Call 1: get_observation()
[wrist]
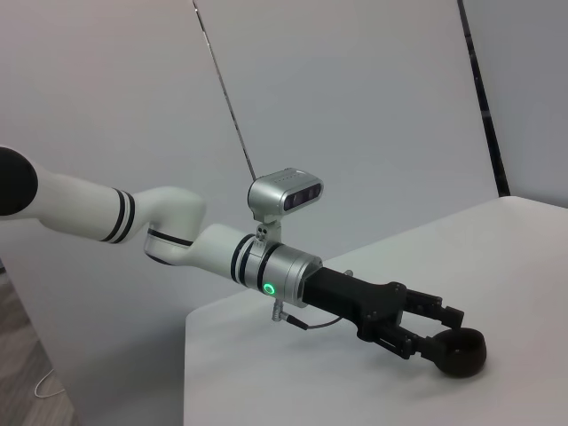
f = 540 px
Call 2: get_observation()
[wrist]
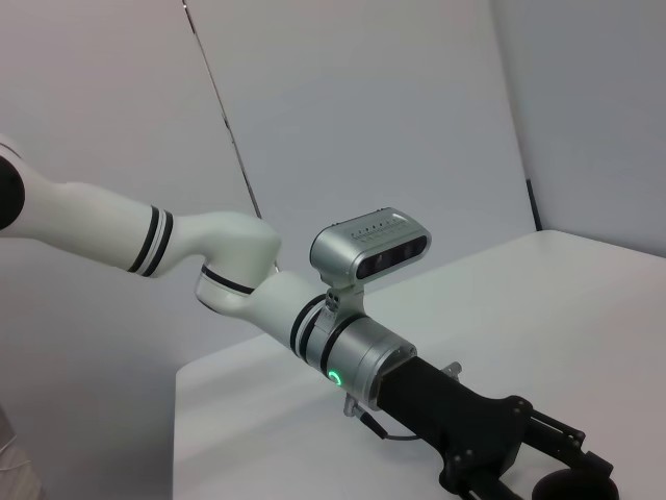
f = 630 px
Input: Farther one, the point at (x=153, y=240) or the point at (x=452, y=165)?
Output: The point at (x=452, y=165)
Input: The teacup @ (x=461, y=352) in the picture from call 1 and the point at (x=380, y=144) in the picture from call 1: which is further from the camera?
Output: The point at (x=380, y=144) in the picture from call 1
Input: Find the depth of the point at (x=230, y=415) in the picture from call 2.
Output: 27.5 in
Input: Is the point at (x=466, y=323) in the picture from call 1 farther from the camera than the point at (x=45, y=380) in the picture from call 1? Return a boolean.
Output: False
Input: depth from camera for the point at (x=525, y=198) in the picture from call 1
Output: 36.7 in
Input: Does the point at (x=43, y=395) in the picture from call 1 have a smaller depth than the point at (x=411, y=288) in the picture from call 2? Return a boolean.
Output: False
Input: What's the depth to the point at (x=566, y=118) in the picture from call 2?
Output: 33.7 in
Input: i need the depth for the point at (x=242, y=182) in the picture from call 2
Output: 33.5 in
